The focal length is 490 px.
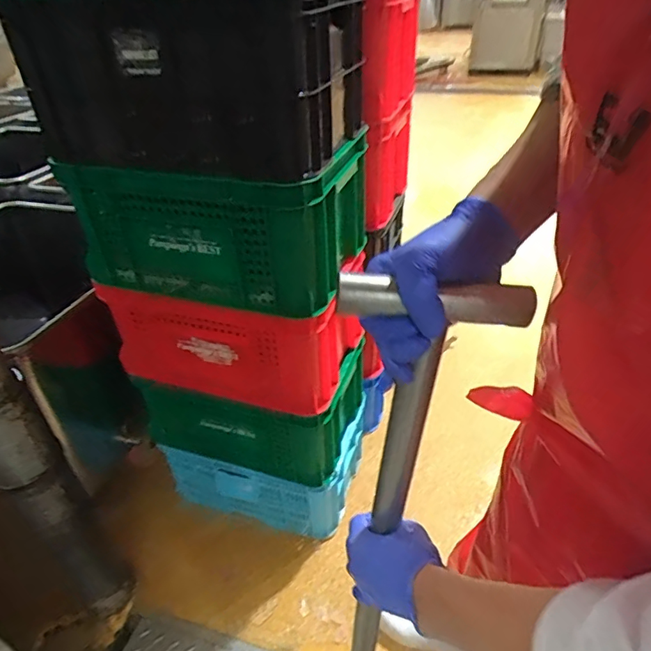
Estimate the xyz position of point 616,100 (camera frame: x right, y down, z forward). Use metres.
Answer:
(0.115, -0.089, 0.192)

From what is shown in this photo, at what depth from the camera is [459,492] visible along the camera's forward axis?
4.648ft

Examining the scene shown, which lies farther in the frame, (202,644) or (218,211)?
(202,644)

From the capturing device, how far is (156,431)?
1312 mm

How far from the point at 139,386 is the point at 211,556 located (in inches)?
20.45

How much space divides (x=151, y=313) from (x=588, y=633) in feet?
3.009

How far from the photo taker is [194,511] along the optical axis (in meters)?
1.430

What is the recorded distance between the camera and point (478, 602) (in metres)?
0.389

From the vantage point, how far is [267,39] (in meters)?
0.655

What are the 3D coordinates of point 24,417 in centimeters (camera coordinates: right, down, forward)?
(-51.4, 15.7, 82.9)

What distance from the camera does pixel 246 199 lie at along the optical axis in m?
0.761

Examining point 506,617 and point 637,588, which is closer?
point 637,588

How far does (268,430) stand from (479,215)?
34.37 inches

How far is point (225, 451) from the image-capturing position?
4.066ft

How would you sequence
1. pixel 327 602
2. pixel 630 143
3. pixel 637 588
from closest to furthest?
pixel 630 143, pixel 637 588, pixel 327 602

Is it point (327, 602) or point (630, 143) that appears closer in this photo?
point (630, 143)

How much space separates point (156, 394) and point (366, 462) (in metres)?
0.676

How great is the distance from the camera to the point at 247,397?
108.6 cm

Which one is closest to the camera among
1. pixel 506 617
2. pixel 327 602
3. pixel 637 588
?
pixel 637 588

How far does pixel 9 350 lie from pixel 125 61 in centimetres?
56.5

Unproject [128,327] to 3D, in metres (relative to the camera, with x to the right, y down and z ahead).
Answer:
(-0.435, 0.004, 1.071)

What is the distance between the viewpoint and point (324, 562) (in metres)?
1.275

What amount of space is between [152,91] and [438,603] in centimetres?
74.0
